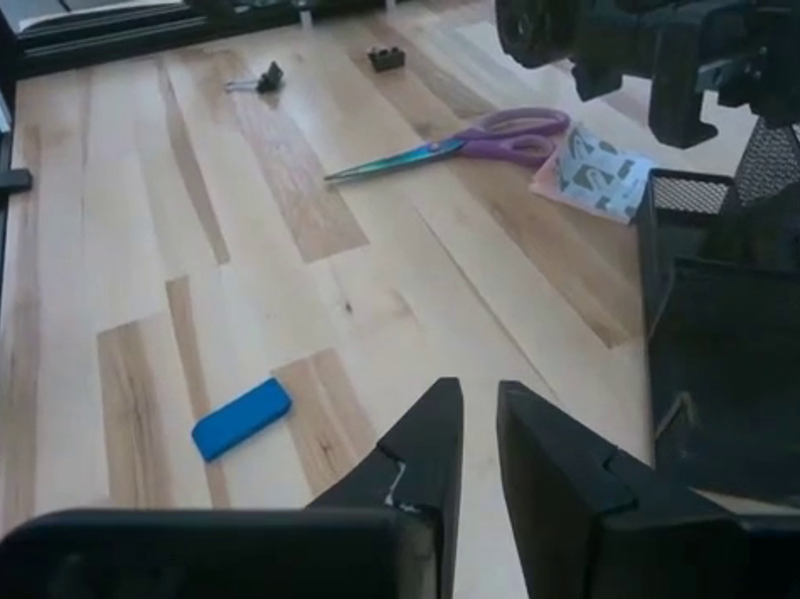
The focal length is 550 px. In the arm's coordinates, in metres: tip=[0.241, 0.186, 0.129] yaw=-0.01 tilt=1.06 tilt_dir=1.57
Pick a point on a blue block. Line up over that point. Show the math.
Blue block: at (255, 409)
Spot straight below the gripper: (457, 589)
Gap right in the picture ≈ -0.102 m
Gap up in the picture ≈ 0.085 m
Picture right, in the arm's axes = (cos(yaw), sin(yaw)) = (cos(-0.01), sin(-0.01)) = (1.000, -0.010)
Picture up, in the arm's axes = (-sin(yaw), cos(yaw)) = (0.010, 1.000)
Move = gap right · picture right + gap up · picture up = -0.102 · (1.000, -0.010) + 0.085 · (0.010, 1.000) = (-0.101, 0.086) m
Goal = tip + move = (0.241, 0.186) + (-0.101, 0.086) = (0.140, 0.272) m
Distance to move = √((-0.101)² + 0.086²) = 0.133 m
Already lined up (within 0.02 m)? 0.133 ≥ 0.02, so no
